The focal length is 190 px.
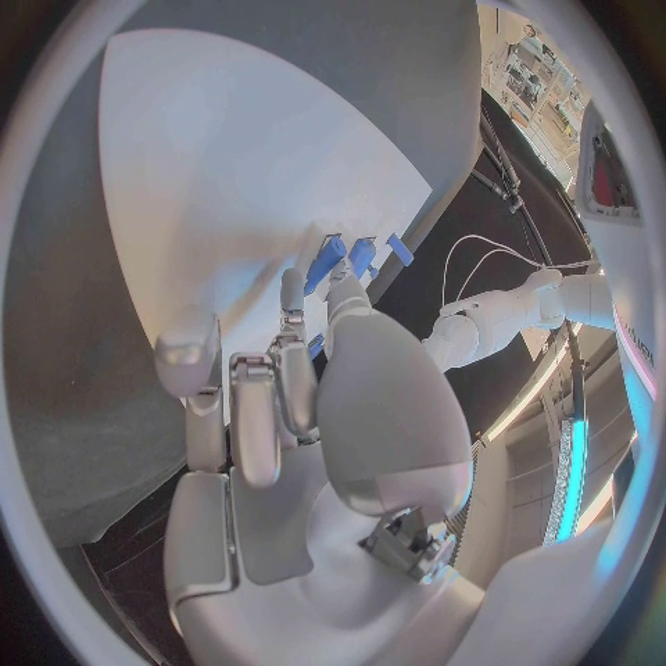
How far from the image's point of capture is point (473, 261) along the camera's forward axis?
0.59 m

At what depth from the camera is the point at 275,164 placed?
69 millimetres

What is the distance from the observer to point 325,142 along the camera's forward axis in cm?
7.7

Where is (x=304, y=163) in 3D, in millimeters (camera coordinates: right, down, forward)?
(-11, -68, 79)

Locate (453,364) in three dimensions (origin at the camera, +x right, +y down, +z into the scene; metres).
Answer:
(0.252, 0.051, 0.320)

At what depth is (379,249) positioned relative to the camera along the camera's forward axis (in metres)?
0.26

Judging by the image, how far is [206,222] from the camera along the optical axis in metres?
0.06

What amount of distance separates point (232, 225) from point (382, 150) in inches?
4.48

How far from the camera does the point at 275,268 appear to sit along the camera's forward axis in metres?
0.12

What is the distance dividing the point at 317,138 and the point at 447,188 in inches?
17.44

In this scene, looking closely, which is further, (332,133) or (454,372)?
(454,372)

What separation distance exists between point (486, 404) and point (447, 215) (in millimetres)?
871

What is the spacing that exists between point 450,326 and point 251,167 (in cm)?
38.6

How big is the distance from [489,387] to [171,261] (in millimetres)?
1268

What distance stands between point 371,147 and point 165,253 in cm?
12.8

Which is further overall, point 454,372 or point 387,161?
point 454,372

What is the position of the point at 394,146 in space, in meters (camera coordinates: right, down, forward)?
(0.055, -0.119, 0.115)

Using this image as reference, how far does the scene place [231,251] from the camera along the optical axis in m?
0.09

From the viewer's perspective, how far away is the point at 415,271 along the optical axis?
73.3cm

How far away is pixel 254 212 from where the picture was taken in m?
0.08

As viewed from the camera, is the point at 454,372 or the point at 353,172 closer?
the point at 353,172

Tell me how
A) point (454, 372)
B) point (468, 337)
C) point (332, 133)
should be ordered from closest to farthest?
point (332, 133) → point (468, 337) → point (454, 372)

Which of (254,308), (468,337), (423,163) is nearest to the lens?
(254,308)
